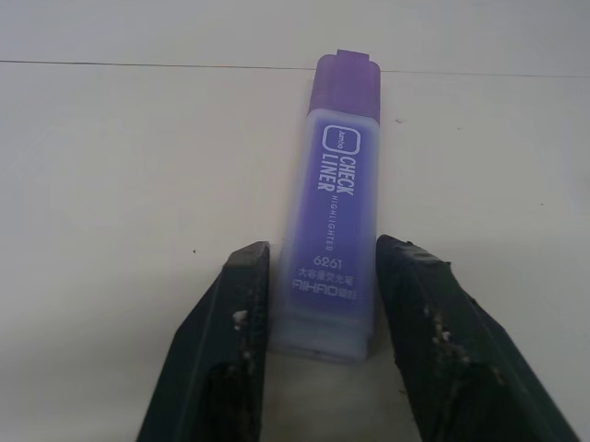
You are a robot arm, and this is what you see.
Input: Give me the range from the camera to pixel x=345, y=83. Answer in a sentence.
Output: The distance between the camera and pixel x=345, y=83 comes out to 13.2 cm.
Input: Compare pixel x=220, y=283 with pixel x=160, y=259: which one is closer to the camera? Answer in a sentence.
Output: Out of pixel x=220, y=283 and pixel x=160, y=259, closest to the camera is pixel x=220, y=283.
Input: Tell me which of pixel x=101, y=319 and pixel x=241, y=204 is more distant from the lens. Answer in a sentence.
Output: In terms of distance to the camera, between pixel x=101, y=319 and pixel x=241, y=204 the larger belongs to pixel x=241, y=204.
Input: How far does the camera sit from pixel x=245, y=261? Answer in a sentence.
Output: The distance between the camera and pixel x=245, y=261 comes out to 9.0 cm.
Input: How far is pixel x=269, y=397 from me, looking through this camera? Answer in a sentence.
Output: Looking through the camera, pixel x=269, y=397 is about 8.4 cm away.
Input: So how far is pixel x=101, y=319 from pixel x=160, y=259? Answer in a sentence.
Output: In the real scene, pixel x=101, y=319 and pixel x=160, y=259 are separated by 2.1 cm, point to point.
